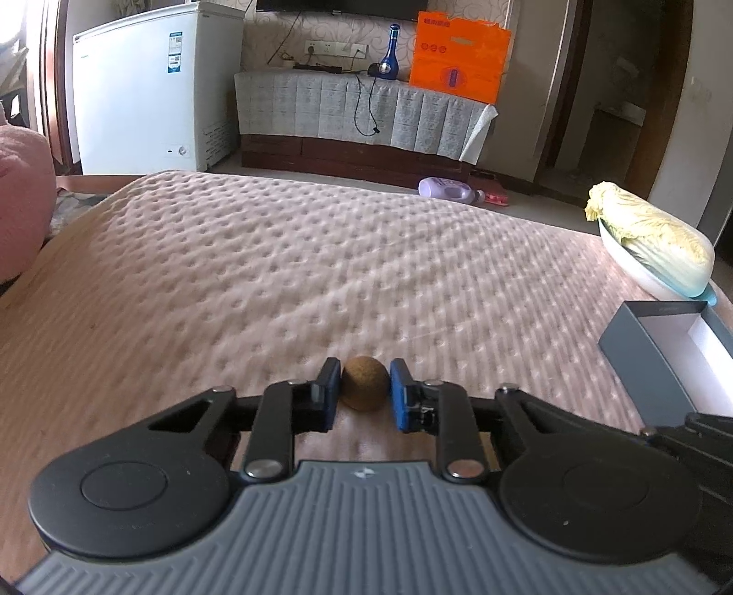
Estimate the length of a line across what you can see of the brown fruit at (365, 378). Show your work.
Actual span ≈ 2.7 cm
Endpoints: (362, 412), (368, 355)
Apparent span = √((368 - 362)² + (412 - 355)²) = 57 px
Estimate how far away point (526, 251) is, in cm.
30.9
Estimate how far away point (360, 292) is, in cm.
23.0
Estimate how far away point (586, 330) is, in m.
0.23
